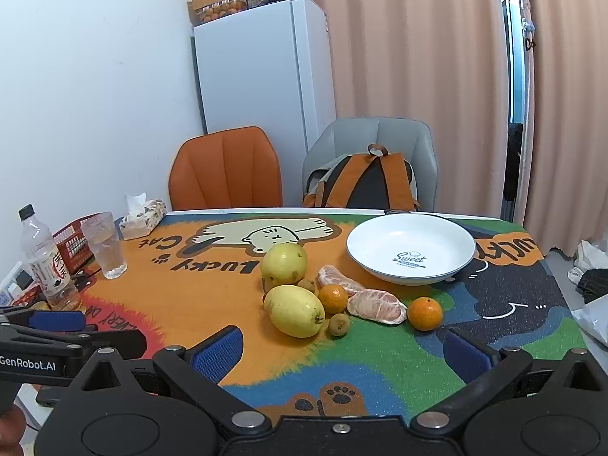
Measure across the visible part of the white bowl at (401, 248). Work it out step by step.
Physical size ≈ 20.2 cm
Opposite edges: (346, 249), (475, 249)
Apparent size = 475 - 346 = 129 px
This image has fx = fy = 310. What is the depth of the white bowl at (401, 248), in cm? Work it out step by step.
Distance = focal length · physical size / apparent size = 310 · 20.2 / 129 = 48.5 cm
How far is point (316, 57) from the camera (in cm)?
118.0
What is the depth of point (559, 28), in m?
1.022
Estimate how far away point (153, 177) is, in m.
1.044
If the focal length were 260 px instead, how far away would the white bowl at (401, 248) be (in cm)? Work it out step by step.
Distance = focal length · physical size / apparent size = 260 · 20.2 / 129 = 40.7 cm
